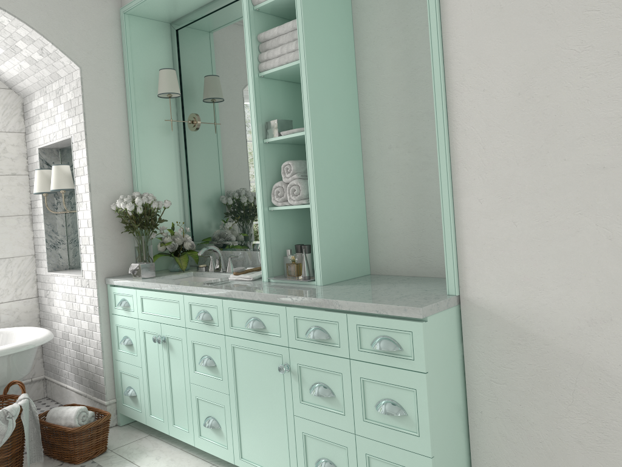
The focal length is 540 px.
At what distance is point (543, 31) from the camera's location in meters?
2.10

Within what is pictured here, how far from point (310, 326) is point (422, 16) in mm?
1765

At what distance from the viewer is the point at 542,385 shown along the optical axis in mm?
2187

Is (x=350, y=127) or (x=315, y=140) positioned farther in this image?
(x=350, y=127)

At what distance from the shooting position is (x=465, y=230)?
2.38 m

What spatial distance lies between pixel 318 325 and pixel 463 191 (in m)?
0.94

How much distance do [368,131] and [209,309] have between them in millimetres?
1436

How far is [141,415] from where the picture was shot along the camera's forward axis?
387 centimetres

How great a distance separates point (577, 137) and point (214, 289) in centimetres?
208

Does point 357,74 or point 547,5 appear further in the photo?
point 357,74

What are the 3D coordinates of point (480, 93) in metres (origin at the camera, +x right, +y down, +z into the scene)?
(0.72, -0.50, 2.29)

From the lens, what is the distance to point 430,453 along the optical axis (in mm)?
2218

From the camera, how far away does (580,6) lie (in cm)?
201

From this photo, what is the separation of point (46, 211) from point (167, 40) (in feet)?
6.02

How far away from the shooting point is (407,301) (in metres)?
2.35

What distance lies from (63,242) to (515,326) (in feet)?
13.2

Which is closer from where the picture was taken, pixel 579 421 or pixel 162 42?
pixel 579 421

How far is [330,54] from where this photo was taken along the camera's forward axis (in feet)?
10.2

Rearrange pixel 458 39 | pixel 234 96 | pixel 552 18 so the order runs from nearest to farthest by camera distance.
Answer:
pixel 552 18
pixel 458 39
pixel 234 96

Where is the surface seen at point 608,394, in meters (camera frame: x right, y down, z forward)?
(1.12, 0.69, 2.02)

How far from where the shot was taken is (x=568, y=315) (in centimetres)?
210

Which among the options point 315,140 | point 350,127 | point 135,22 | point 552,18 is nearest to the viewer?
point 552,18

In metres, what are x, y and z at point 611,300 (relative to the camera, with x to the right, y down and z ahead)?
(1.11, 0.33, 1.99)
